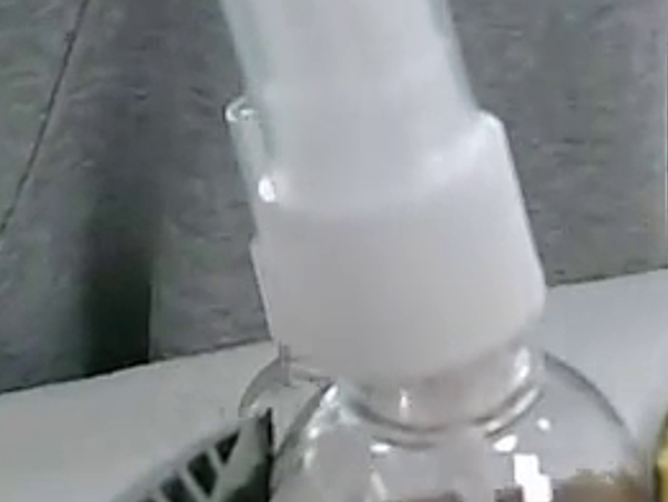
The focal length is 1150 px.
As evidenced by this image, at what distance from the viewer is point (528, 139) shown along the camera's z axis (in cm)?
43.2

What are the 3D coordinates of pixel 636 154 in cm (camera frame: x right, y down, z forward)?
(11.8, -3.8, 44.5)

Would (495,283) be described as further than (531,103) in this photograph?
No

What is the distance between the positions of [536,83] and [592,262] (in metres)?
0.086

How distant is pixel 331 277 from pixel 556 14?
32.7 centimetres

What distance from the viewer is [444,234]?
103 millimetres

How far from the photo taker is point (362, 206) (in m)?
0.101

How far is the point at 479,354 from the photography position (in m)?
0.107

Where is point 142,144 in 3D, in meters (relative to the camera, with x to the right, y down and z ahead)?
(-0.067, -0.037, 0.408)

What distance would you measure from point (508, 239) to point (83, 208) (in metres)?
0.328

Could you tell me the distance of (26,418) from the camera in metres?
0.413

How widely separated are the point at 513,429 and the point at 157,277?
0.338 m

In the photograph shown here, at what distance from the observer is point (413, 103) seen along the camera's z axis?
0.100m

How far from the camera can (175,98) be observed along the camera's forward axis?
40.0cm

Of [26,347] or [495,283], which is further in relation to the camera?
[26,347]

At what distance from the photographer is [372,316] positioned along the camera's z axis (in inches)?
4.14

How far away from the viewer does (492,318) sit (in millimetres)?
107

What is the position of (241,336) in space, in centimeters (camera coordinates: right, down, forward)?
(-3.6, 3.3, 45.6)

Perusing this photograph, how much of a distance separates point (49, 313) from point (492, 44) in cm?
19.0
